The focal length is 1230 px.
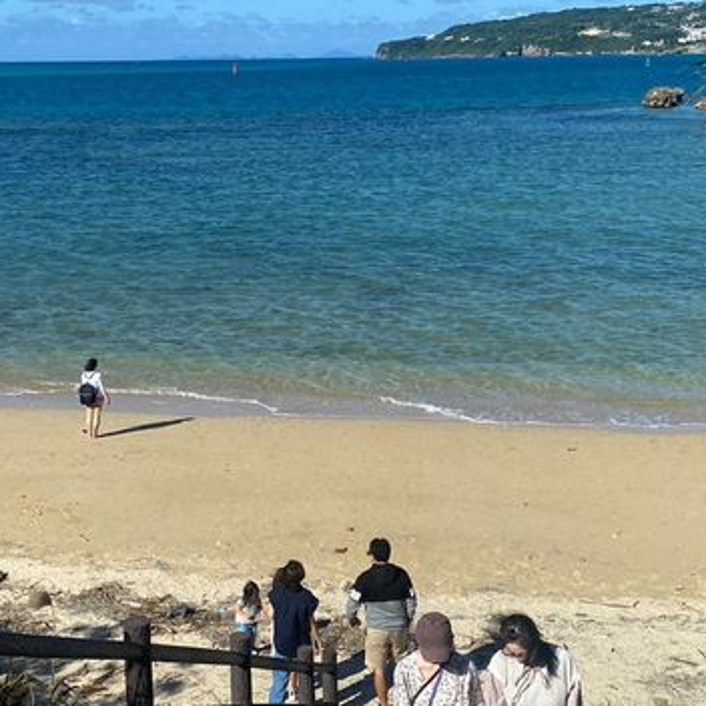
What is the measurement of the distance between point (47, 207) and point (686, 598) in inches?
1401

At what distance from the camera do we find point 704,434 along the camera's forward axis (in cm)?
1836

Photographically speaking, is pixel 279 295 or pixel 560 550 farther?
pixel 279 295

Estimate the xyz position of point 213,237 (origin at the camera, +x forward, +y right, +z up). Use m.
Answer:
(36.97, -4.22, 3.49)

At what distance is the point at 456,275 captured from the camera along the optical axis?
99.7 ft

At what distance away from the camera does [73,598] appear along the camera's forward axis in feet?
38.9

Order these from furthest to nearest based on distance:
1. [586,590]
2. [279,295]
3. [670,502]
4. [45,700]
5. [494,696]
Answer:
1. [279,295]
2. [670,502]
3. [586,590]
4. [45,700]
5. [494,696]

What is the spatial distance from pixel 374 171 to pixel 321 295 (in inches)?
1199

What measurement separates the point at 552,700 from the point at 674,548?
833 centimetres

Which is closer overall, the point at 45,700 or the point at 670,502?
the point at 45,700

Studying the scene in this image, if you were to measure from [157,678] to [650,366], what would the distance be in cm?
1407

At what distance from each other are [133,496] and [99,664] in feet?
16.9

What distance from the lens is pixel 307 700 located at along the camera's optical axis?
25.5 feet

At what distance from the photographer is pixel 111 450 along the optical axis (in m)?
17.2

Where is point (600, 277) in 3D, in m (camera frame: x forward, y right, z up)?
(30.18, 6.03, 1.84)

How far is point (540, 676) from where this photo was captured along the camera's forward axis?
596 centimetres

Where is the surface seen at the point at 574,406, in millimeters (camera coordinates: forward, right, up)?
(19844, 3525, -837)

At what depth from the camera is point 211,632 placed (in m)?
11.2

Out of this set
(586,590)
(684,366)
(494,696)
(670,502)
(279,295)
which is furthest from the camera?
(279,295)

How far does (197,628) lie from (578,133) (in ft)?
233

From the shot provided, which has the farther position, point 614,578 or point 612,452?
point 612,452

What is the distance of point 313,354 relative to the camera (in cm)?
2288

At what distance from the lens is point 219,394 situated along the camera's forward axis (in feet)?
67.8
